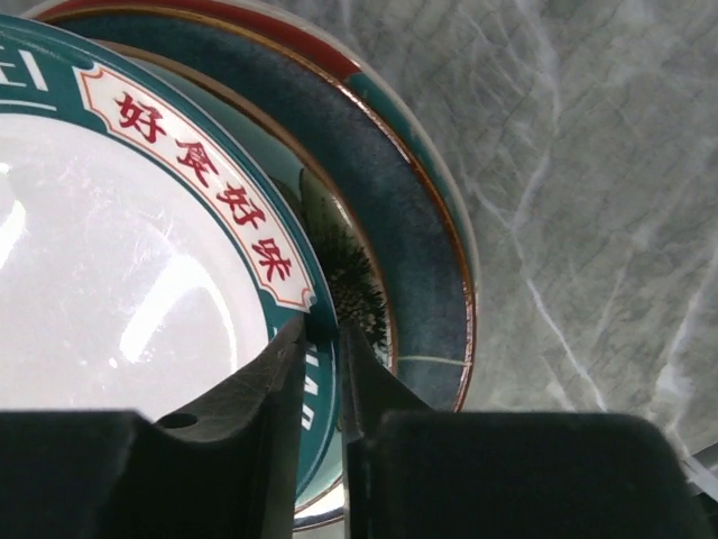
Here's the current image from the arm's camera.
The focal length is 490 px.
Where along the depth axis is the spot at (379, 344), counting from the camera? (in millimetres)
approx. 154 mm
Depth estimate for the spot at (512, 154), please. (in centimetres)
approx. 17.2 cm
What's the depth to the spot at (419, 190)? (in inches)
approx. 5.5 in
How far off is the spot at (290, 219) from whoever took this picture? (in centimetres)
approx. 12.7 cm
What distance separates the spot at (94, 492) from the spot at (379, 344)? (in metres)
approx. 0.125 m
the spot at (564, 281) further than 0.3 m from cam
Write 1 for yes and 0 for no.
0
